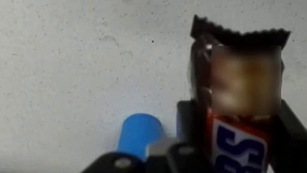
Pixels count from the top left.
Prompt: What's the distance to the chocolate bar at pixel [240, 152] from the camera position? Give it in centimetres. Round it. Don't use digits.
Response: fifteen centimetres

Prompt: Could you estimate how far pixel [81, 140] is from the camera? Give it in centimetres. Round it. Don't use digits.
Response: sixty-eight centimetres

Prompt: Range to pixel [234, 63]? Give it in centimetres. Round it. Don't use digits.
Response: fourteen centimetres

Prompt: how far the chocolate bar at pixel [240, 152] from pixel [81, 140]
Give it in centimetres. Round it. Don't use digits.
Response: fifty-five centimetres

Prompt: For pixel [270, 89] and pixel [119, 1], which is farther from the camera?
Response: pixel [119, 1]

